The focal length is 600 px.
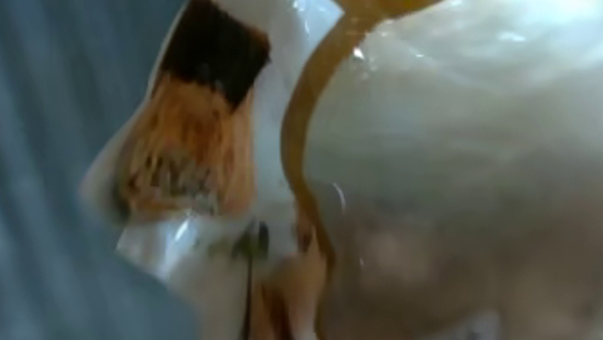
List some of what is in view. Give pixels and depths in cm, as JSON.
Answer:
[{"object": "packet", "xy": [552, 169], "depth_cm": 15.5}]

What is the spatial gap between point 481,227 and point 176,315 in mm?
88

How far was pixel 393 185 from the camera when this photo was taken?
156mm

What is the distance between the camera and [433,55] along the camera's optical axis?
15.2cm

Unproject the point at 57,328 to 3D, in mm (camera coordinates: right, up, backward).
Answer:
(-65, -43, -170)

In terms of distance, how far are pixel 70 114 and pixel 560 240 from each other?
13.3 centimetres

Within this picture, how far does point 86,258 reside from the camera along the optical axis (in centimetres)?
16.6

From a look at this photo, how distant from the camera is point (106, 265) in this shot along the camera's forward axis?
0.547 ft

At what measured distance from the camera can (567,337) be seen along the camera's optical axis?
0.164 meters

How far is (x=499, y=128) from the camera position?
0.154 meters

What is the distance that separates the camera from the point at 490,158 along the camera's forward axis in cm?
15.5

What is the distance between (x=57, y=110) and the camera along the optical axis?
160 millimetres

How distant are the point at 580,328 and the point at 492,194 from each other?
51mm

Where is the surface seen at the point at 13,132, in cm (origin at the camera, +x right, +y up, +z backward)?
(-6.9, 0.9, -16.1)

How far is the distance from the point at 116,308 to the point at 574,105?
13.6 cm
